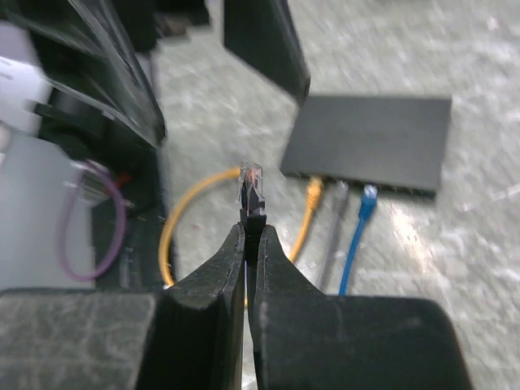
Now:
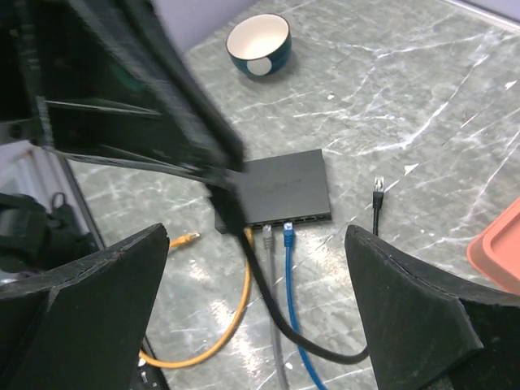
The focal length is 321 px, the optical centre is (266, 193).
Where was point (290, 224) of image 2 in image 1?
[374, 191]
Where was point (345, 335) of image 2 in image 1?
hidden
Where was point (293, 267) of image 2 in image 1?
[362, 246]
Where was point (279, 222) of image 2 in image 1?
[360, 183]
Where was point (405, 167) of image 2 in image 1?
out of view
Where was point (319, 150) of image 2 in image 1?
[448, 102]
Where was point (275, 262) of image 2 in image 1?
[340, 231]
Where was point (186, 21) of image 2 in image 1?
out of view
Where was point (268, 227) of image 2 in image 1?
[344, 185]
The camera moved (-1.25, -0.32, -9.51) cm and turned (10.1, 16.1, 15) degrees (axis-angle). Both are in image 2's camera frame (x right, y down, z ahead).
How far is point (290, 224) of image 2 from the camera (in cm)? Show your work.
Match in image 1: (374, 191)
Lens distortion: small
Corrected for the turn = (374, 191) rotated by (-10.1, -16.1, -15) degrees = (285, 231)
Disparity in y = 231 - 224 = 7 px, too small to triangulate
Depth ~ 42.4 cm
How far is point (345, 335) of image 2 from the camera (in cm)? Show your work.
Match in image 1: hidden, so can't triangulate
Depth ~ 36.2 cm
